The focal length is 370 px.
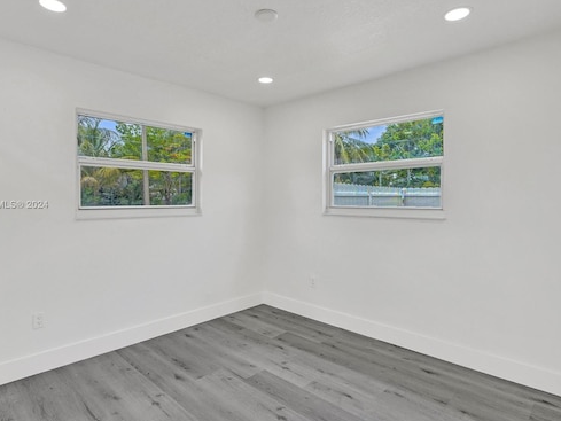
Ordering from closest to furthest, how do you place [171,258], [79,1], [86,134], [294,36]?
[79,1], [294,36], [86,134], [171,258]

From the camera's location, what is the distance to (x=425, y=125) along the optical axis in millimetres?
3263

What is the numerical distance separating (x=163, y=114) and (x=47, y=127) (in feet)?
3.45

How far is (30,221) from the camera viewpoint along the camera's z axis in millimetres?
2714

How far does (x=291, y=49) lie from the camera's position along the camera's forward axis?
2809 mm

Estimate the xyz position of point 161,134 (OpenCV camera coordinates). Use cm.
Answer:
(-120, -76, 362)

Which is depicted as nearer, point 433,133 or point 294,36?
point 294,36

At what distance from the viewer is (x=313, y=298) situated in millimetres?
4092

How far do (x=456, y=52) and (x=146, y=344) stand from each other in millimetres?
3590

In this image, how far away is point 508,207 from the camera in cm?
275

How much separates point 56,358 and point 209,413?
4.66 feet

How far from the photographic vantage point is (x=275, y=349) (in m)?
3.30

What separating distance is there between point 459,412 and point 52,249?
3.11 m

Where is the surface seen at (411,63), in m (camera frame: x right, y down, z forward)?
(1.09, -1.23, 3.10)

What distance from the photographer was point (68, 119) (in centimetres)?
290

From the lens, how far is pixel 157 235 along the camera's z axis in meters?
3.54

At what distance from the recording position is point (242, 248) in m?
4.38

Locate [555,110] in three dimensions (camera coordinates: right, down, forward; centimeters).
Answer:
(186, -68, 254)

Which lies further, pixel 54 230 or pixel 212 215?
pixel 212 215

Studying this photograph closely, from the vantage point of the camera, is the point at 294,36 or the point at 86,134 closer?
the point at 294,36

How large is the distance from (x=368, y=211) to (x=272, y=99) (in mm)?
1695

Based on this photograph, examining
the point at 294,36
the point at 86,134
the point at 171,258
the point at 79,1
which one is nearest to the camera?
the point at 79,1

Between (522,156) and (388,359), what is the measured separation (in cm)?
187
